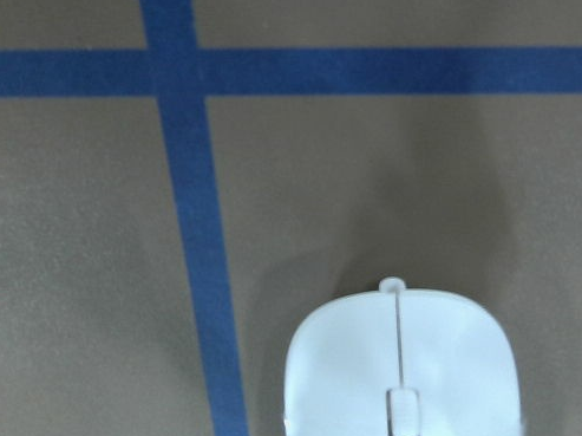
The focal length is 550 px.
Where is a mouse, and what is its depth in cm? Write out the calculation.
Location: (401, 372)
Edges: (285, 369), (515, 369)
Size in the image = 515 - 285 = 230 px
Actual size ≈ 5.5 cm
Distance = focal length × actual size / size in the image = 550 × 5.5 / 230 = 13.2 cm
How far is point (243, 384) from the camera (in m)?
0.15
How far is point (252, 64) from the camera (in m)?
0.11
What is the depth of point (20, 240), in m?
0.13
